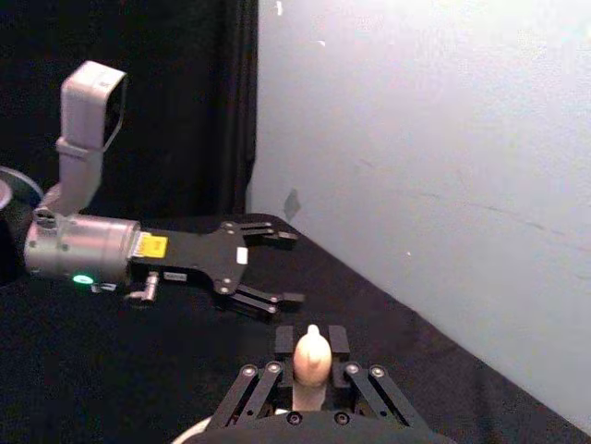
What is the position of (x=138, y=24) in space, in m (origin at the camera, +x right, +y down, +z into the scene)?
(-0.341, -0.434, 0.791)

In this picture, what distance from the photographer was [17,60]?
71.3cm

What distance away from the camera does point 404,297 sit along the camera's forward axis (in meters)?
0.544

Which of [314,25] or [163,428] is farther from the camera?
[314,25]

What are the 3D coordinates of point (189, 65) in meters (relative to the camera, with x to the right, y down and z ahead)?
(-0.249, -0.376, 0.866)

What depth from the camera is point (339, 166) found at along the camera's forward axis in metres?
0.652

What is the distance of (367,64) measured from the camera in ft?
1.873

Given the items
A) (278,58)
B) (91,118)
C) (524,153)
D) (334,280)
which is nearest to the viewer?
(91,118)

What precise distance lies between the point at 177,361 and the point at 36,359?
0.135 meters

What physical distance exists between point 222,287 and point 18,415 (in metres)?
0.197

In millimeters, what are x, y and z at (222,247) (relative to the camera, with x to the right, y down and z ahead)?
(-65, 23, 330)

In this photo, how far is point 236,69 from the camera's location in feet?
2.845

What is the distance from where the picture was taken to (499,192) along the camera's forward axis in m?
0.408

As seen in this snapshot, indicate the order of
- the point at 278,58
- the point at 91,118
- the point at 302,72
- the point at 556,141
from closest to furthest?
the point at 91,118 → the point at 556,141 → the point at 302,72 → the point at 278,58

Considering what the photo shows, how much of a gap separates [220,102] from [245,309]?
72.3 centimetres

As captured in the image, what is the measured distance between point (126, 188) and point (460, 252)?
2.497 feet

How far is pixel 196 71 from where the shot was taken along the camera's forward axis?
877 mm

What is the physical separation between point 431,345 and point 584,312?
0.532ft

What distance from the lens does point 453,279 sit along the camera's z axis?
468mm

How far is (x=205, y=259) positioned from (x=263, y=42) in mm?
706

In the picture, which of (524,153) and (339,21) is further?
(339,21)

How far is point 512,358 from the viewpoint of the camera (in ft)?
1.345

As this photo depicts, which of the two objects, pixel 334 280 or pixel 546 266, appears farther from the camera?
pixel 334 280
